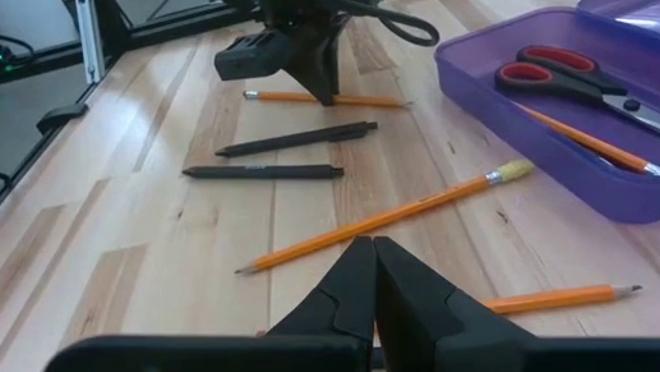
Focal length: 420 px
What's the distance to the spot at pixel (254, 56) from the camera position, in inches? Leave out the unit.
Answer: 12.4
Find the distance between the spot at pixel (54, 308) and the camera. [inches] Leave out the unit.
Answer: 10.8
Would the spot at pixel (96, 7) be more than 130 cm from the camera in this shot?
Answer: No.
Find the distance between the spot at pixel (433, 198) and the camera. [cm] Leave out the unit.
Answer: 27.3
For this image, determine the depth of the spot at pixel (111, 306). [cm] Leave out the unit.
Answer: 26.7
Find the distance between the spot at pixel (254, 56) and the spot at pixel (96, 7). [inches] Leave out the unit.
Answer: 19.0
